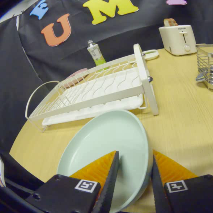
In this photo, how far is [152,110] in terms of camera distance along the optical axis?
20.1 centimetres

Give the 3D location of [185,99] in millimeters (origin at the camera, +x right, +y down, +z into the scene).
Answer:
(165, -18, 206)

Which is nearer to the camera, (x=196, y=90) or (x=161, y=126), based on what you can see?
(x=161, y=126)

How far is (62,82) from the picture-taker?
1.623 feet

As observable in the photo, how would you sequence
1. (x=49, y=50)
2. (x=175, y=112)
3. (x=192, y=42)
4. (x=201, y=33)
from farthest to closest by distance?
(x=49, y=50) → (x=201, y=33) → (x=192, y=42) → (x=175, y=112)

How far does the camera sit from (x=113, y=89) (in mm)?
357

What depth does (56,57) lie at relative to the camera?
0.837 metres

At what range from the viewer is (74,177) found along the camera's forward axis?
0.083 meters

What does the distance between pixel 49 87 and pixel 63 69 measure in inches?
10.58

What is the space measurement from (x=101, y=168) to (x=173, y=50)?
0.550 m

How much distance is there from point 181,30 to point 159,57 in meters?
0.211

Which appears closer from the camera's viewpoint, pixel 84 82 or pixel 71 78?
pixel 71 78

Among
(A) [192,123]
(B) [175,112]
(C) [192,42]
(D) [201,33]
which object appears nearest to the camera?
(A) [192,123]

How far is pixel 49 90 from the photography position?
41.55 inches

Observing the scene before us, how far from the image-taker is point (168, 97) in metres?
0.235

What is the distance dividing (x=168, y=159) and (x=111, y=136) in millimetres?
104

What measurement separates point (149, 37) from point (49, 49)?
2.638ft

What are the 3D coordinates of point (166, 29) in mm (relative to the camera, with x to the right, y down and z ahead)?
(223, -387, 342)

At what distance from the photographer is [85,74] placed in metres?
0.444

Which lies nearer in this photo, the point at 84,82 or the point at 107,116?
the point at 107,116

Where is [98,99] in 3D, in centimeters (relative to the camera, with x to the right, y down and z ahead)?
(-1.6, -1.3, 21.3)

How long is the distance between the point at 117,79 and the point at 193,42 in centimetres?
36.6

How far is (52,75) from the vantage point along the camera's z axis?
0.952m
